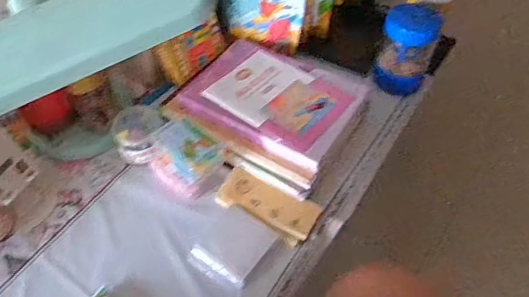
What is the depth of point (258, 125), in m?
0.66
